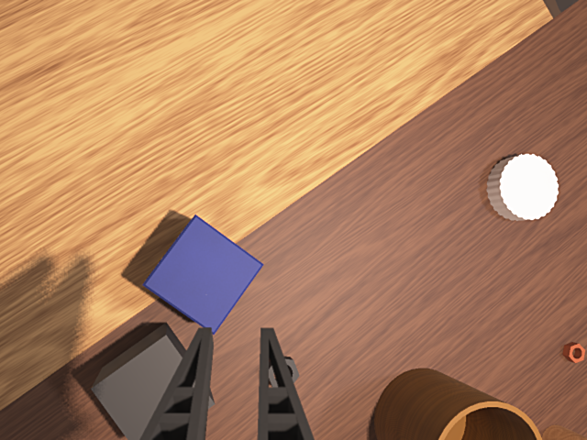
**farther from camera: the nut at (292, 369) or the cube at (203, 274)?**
the nut

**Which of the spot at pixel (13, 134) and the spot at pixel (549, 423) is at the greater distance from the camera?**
the spot at pixel (549, 423)

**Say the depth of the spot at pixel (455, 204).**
378 millimeters

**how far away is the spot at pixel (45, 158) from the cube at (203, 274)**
129 millimeters

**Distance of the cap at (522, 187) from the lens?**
374 millimeters

